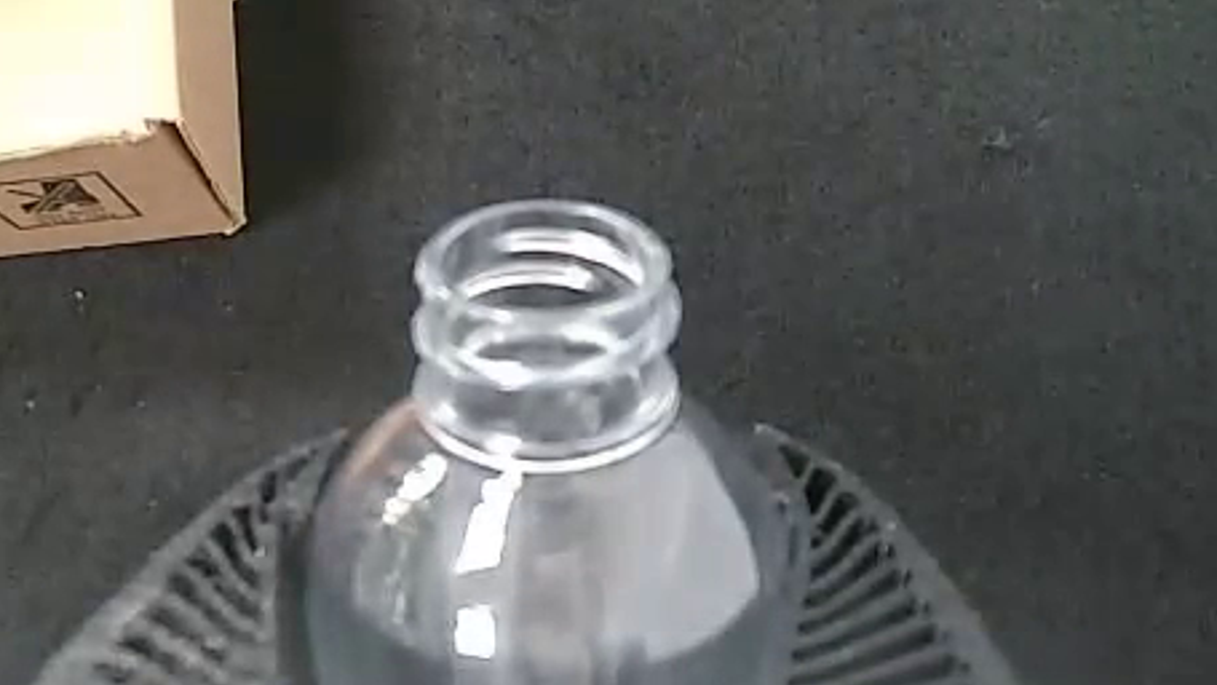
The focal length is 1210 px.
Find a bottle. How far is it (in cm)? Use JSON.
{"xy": [549, 557], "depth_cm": 12.0}
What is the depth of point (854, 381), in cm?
23.2
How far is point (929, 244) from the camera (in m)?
0.239
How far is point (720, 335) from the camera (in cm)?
23.4
